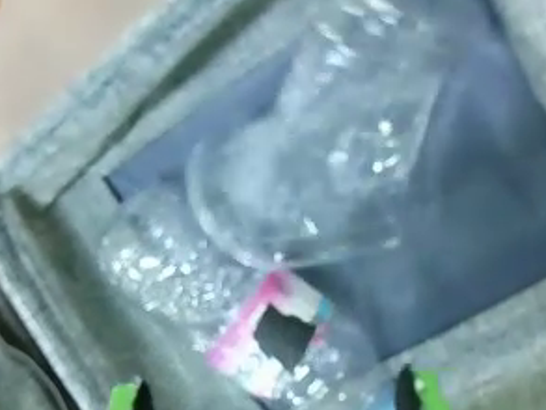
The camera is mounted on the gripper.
Which is further into the scene, pixel (181, 351) or pixel (69, 161)? Reply in plain English. Answer: Farther: pixel (181, 351)
Does the labelled bottle seen at (250, 323) fall at a range of less than 20cm from the camera? Answer: no
please estimate depth for pixel (246, 328)
Reply in plain English. Answer: That's 29.6cm.
Estimate the distance that separates the labelled bottle seen at (250, 323) and pixel (69, 161). Reply in plain English. Answer: Just about 11.2cm.
Please report the distance between the lens and pixel (282, 176). Reply in plain English. Answer: It's about 29.2cm away.
